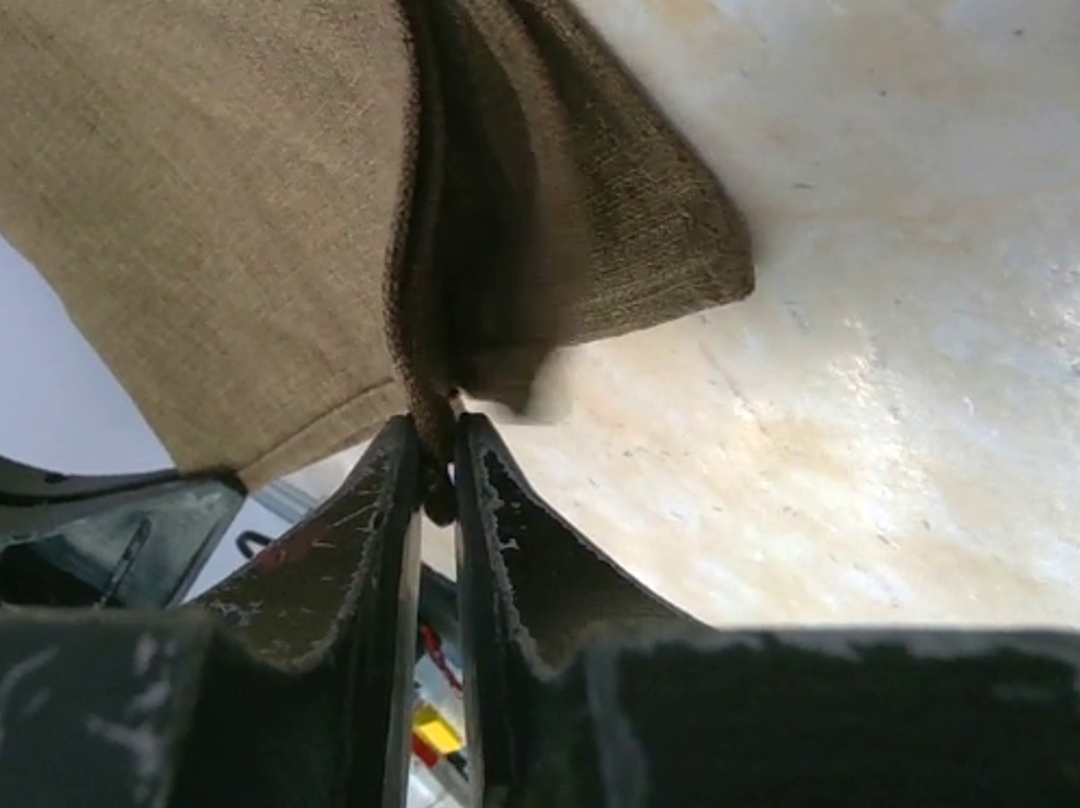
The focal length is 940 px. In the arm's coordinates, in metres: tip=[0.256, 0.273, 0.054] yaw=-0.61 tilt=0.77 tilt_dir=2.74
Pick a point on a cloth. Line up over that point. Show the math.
Cloth: at (192, 14)
Going straight down, the gripper lands at: (574, 300)
Offset right in the picture ≈ -0.100 m
Offset up in the picture ≈ 0.003 m
Picture right, in the arm's axes = (cos(yaw), sin(yaw)) = (cos(-0.61), sin(-0.61)) = (0.820, -0.573)
Picture up, in the arm's axes = (-sin(yaw), cos(yaw)) = (0.573, 0.820)
Move = offset right · picture right + offset up · picture up = -0.100 · (0.820, -0.573) + 0.003 · (0.573, 0.820) = (-0.080, 0.060) m
Goal = tip + move = (0.256, 0.273) + (-0.080, 0.060) = (0.176, 0.333) m
Distance to move = √((-0.080)² + 0.060²) = 0.100 m
Lined up already (within 0.02 m)? 0.100 ≥ 0.02, so no
